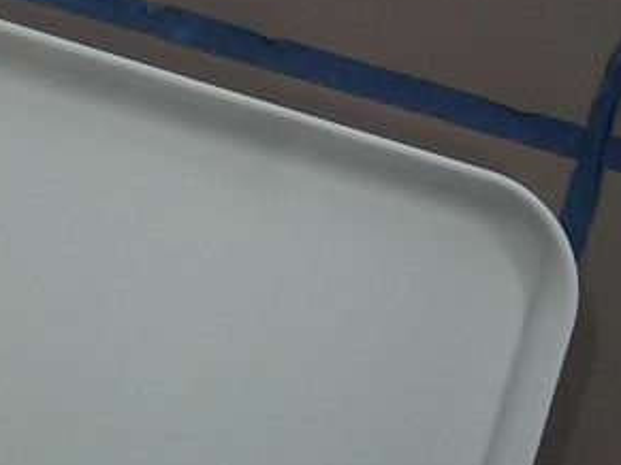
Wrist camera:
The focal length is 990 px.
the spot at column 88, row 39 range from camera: 11 in
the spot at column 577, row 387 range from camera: 11 in
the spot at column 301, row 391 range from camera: 11 in
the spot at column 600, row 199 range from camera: 11 in
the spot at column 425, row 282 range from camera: 11 in
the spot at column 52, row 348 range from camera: 11 in
